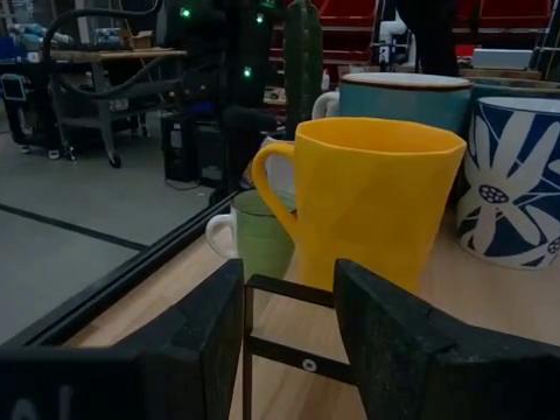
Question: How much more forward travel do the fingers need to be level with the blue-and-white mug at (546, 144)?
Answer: Roughly 123 millimetres.

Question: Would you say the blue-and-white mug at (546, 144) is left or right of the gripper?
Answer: Right.

